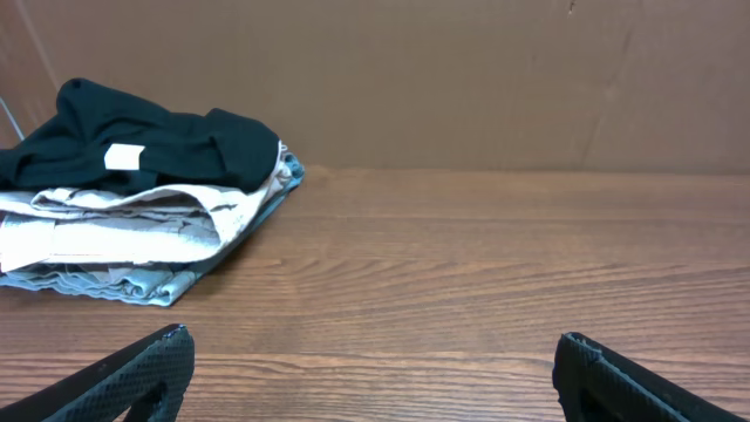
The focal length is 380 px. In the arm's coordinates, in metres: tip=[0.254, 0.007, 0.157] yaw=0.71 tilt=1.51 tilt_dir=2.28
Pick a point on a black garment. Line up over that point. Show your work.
Black garment: at (217, 148)
Spot straight below the gripper: below the picture
Offset right in the picture ≈ -0.159 m
Offset up in the picture ≈ 0.303 m
Picture right, in the arm's axes = (cos(yaw), sin(yaw)) = (cos(0.71), sin(0.71)) = (0.758, 0.652)
Picture up, in the arm's axes = (-sin(yaw), cos(yaw)) = (-0.652, 0.758)
Move = offset right × picture right + offset up × picture up = -0.159 × (0.758, 0.652) + 0.303 × (-0.652, 0.758) = (-0.318, 0.126) m
Goal = tip + move = (0.254, 0.007) + (-0.318, 0.126) = (-0.064, 0.133) m
Distance to move = √((-0.318)² + 0.126²) = 0.342 m
Lined up to begin with (within 0.02 m)? 0.342 ≥ 0.02, so no
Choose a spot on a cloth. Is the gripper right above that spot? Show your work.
Cloth: at (142, 285)
Spot straight below the gripper: below the picture
Offset right in the picture ≈ -0.195 m
Offset up in the picture ≈ 0.186 m
Picture right, in the arm's axes = (cos(yaw), sin(yaw)) = (cos(0.71), sin(0.71)) = (0.758, 0.652)
Picture up, in the arm's axes = (-sin(yaw), cos(yaw)) = (-0.652, 0.758)
Move = offset right × picture right + offset up × picture up = -0.195 × (0.758, 0.652) + 0.186 × (-0.652, 0.758) = (-0.269, 0.014) m
Goal = tip + move = (0.254, 0.007) + (-0.269, 0.014) = (-0.015, 0.021) m
Distance to move = √((-0.269)² + 0.014²) = 0.269 m
Lined up (within 0.02 m)? 0.269 ≥ 0.02, so no
